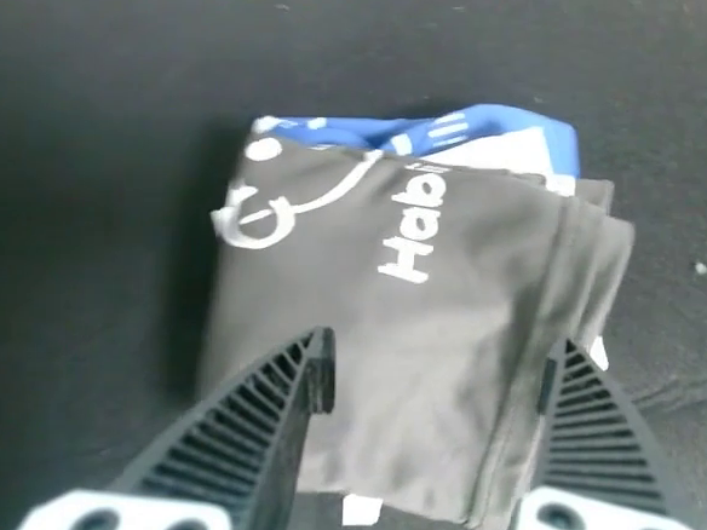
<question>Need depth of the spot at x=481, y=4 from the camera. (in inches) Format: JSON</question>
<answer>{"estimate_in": 13.6}</answer>
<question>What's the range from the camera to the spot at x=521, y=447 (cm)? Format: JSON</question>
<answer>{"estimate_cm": 23.0}</answer>
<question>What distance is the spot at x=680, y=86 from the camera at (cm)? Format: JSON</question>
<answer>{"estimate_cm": 35.1}</answer>
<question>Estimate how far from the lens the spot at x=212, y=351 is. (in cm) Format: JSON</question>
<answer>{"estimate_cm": 23.2}</answer>
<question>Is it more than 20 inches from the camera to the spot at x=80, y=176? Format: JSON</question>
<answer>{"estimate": false}</answer>
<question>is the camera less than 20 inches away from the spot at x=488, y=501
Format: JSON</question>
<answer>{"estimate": true}</answer>
